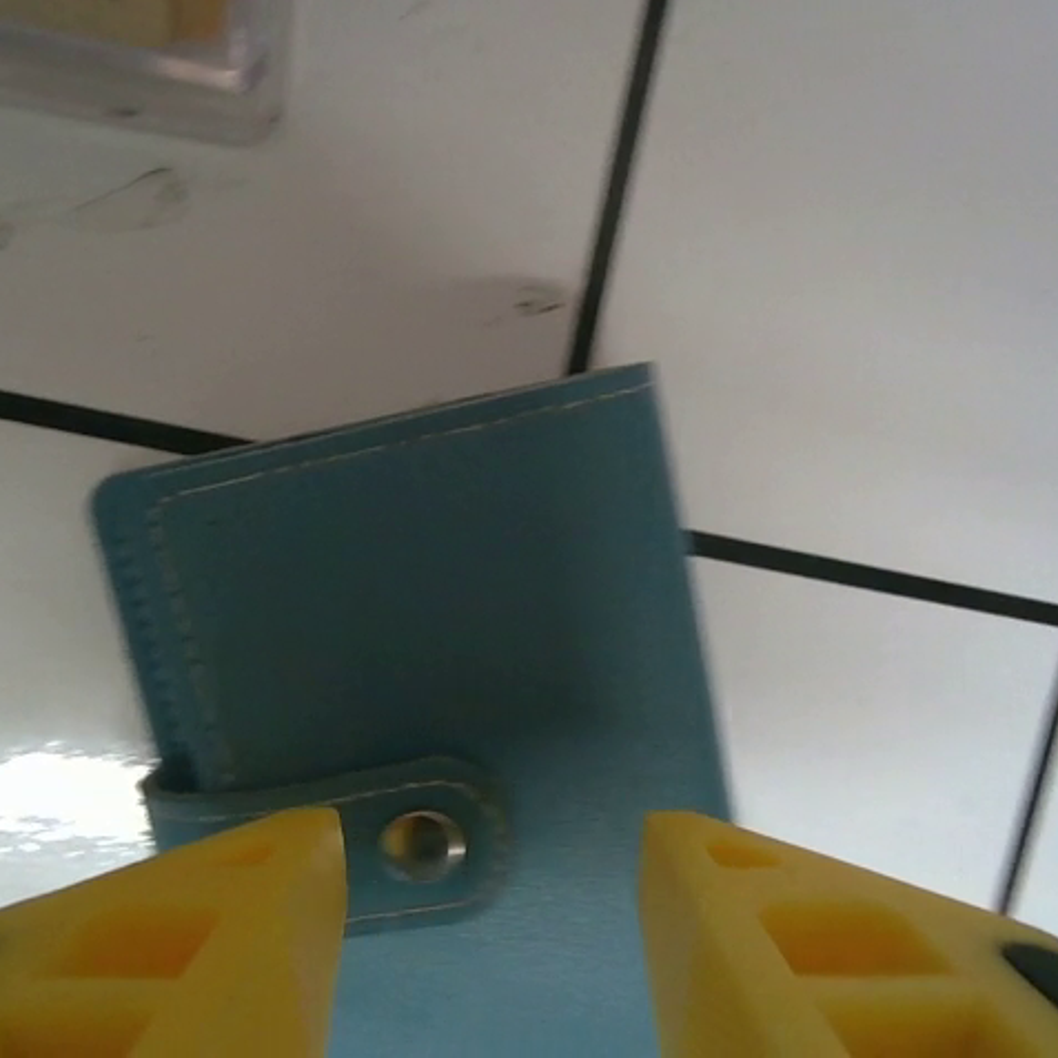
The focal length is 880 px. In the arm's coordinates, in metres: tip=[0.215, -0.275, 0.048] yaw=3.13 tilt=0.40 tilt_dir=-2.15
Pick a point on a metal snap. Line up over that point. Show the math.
Metal snap: at (422, 841)
Where the gripper would land: (453, 768)
Gap right in the picture ≈ -0.004 m
Gap up in the picture ≈ -0.010 m
Picture right, in the arm's axes = (cos(yaw), sin(yaw)) = (cos(3.13), sin(3.13)) = (-1.000, 0.012)
Picture up, in the arm's axes = (-sin(yaw), cos(yaw)) = (-0.012, -1.000)
Move = gap right × picture right + gap up × picture up = -0.004 × (-1.000, 0.012) + (-0.010) × (-0.012, -1.000) = (0.004, 0.010) m
Target = tip + move = (0.215, -0.275) + (0.004, 0.010) = (0.219, -0.265) m
Distance to move = √(0.004² + 0.010²) = 0.011 m
Lined up to begin with (within 0.02 m)? 0.011 < 0.02, so yes
